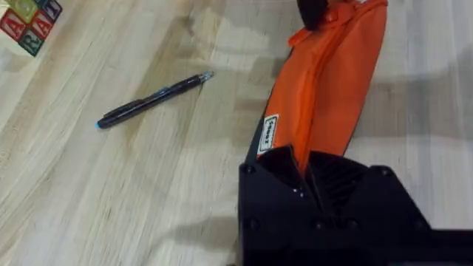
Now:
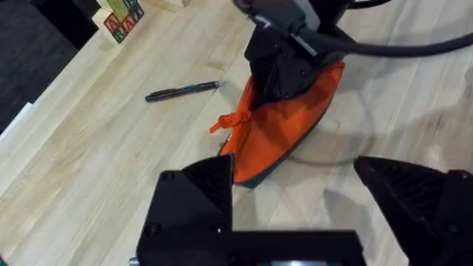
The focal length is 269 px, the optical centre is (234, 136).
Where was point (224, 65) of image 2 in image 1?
[201, 51]
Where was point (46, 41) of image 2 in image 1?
out of view
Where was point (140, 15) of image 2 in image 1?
[56, 10]
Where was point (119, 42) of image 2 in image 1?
[33, 54]
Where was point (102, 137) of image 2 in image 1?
[40, 202]
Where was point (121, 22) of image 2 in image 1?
[29, 23]
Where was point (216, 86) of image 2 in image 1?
[202, 80]
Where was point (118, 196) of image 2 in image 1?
out of view
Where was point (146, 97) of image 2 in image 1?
[99, 123]
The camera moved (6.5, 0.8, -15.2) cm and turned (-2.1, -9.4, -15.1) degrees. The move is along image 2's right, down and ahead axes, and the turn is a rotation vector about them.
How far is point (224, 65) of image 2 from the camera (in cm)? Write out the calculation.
Match in image 1: (201, 51)
Lens distortion: small
With the camera's turn undone = (201, 51) rotated by (2.1, 9.4, 15.1) degrees = (270, 40)
Disparity in x = 270 - 224 = 46 px
Pixels from centre = 270 - 234 = 36 px
Depth = (focal length * move right - pixels from centre * move ahead) / disparity = (269 * 6.5 - 36 * (-15.2)) / 46 = (1748.5 - (-547.2)) / 46 = 2295.7 / 46 = 49.9 cm
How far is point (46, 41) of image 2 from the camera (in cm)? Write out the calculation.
Match in image 1: out of view, so can't triangulate
Depth ~ 187.2 cm
